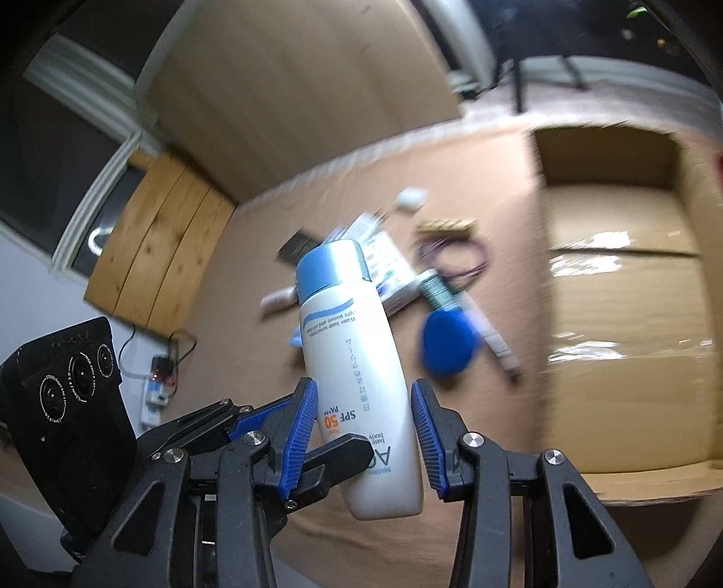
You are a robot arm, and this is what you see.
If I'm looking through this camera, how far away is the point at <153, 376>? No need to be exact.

That's 48cm.

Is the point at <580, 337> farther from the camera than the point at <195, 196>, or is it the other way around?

The point at <195, 196> is more distant.

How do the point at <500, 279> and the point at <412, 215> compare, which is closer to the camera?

The point at <500, 279> is nearer the lens.

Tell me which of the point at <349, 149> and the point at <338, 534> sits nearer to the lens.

The point at <338, 534>.

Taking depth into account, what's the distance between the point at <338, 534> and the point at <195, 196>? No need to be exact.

Close to 73cm.

